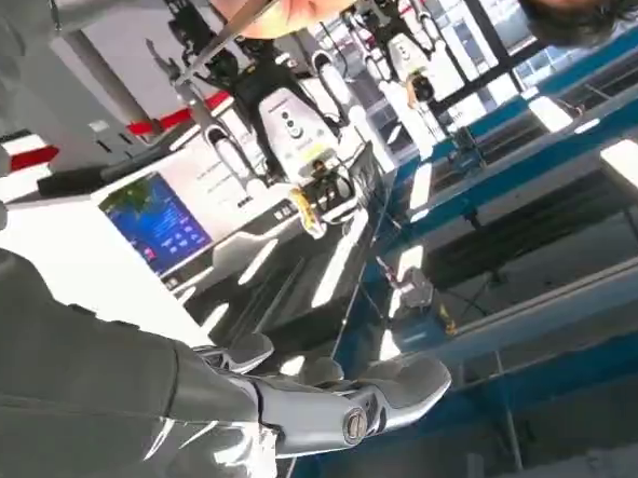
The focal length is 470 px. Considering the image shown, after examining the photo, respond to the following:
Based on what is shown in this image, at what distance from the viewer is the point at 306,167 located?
2.088 m

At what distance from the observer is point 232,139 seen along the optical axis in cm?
207.0

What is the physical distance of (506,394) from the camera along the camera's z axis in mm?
2159

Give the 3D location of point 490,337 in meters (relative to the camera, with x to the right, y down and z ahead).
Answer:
(0.840, 0.482, 2.262)

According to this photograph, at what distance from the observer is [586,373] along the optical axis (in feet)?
6.677

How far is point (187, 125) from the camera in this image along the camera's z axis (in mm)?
2074

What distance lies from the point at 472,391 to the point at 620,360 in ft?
2.100

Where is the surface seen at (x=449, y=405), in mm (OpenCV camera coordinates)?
(632, 806, 2231)

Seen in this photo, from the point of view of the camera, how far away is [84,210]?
11.443 feet

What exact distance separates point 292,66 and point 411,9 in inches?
86.18

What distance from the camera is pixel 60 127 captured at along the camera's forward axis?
1271 millimetres

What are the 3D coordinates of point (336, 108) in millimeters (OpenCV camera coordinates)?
(79, -599, 2157)

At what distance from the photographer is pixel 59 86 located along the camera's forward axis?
51.96 inches

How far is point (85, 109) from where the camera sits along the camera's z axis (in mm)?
1345
